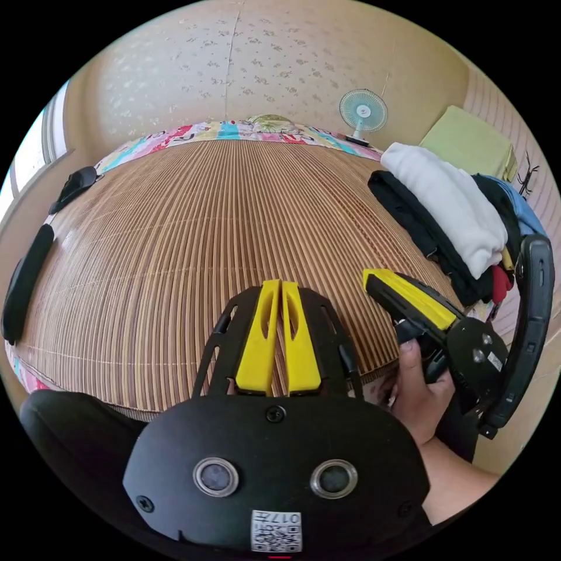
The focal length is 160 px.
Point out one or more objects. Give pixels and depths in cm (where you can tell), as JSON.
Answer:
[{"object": "bamboo mat", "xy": [193, 234], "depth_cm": 16.8}, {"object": "black long pants", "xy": [418, 231]}, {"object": "white garment", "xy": [450, 204]}]

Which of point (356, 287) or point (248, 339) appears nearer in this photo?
point (248, 339)

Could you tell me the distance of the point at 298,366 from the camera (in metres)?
0.069

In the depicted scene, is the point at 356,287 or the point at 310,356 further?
the point at 356,287

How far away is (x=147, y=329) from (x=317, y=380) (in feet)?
0.451

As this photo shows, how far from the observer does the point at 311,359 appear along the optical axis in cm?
7.1

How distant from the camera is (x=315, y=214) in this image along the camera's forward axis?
8.74 inches

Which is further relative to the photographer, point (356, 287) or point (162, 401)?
point (356, 287)

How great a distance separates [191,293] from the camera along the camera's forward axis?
0.437 ft

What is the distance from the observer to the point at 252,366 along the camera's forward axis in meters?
0.068

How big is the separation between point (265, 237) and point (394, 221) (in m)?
0.271

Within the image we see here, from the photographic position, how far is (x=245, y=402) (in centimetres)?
4.8

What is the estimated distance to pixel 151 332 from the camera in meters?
0.109

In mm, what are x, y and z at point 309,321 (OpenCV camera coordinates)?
(15, 19, 91)

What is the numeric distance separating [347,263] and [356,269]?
12 millimetres

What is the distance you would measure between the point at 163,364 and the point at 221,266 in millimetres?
101

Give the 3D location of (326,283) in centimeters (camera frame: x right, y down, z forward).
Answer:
(4.4, -0.4, 16.4)

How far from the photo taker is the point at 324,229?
0.207 m
